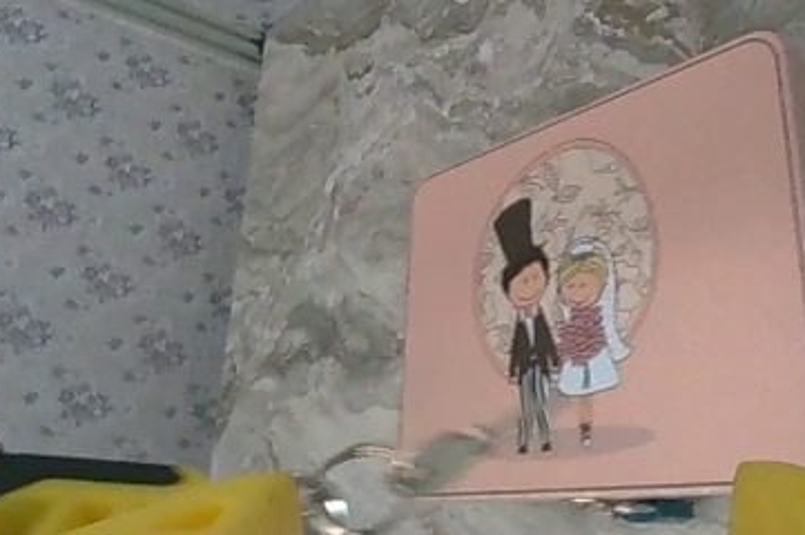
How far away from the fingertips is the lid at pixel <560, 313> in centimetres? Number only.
31

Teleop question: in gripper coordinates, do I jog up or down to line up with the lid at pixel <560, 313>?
down

